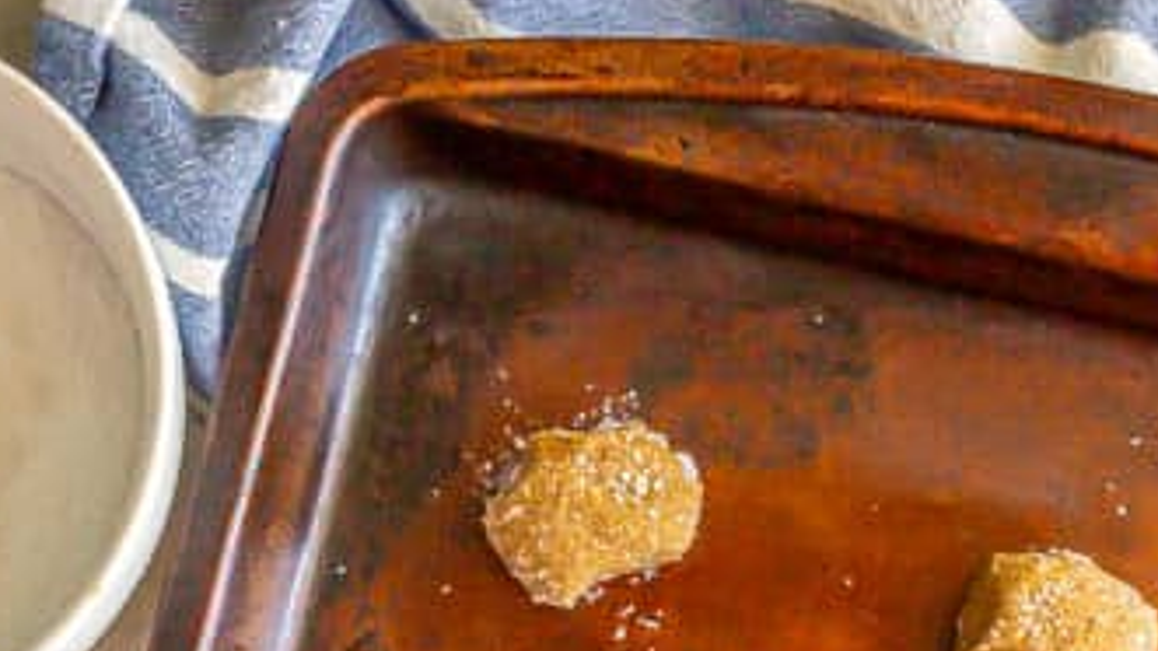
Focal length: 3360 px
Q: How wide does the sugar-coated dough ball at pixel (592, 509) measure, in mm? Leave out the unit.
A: 35
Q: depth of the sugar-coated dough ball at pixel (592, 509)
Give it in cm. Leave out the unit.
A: 54.1
